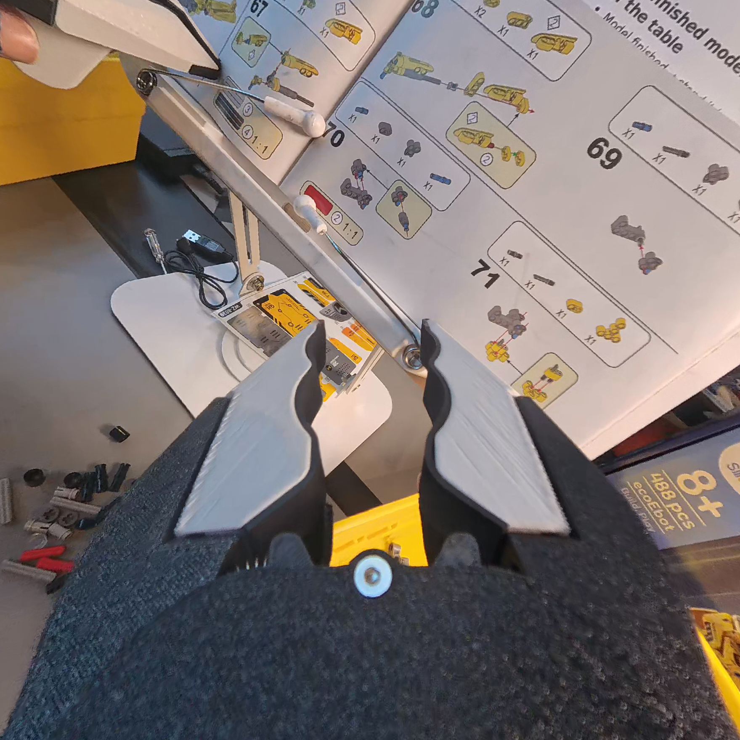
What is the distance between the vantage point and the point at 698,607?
0.809ft

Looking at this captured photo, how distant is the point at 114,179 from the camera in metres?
0.342

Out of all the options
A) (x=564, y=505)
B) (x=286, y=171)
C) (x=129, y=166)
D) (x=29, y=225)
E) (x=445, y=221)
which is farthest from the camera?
(x=129, y=166)

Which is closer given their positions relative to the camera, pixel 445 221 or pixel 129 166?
pixel 445 221

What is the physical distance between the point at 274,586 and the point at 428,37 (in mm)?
191

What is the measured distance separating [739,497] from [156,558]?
33.0 cm

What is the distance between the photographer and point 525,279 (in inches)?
5.31

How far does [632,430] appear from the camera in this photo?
131 mm

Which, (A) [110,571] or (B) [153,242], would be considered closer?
(A) [110,571]

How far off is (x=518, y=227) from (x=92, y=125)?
1.262 feet

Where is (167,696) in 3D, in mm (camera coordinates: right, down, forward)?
(-24, 39, 43)

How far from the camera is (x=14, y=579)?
0.564ft

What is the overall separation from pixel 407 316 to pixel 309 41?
12.6 cm

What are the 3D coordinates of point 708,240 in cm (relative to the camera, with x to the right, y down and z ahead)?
(12.0, -4.6, 11.5)

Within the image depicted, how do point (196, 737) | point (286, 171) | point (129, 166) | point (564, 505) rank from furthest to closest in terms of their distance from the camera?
point (129, 166) → point (286, 171) → point (564, 505) → point (196, 737)

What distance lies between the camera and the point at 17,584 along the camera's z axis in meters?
0.171

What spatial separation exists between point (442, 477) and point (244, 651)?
4.3 centimetres

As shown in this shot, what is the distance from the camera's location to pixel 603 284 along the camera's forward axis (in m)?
0.126

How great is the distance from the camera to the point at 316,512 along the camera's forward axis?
80 mm

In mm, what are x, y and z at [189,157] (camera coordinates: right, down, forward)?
(-206, -244, 383)

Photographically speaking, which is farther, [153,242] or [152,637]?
[153,242]

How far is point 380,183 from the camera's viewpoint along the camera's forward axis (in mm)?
148

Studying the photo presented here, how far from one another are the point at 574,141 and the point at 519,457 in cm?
12.5
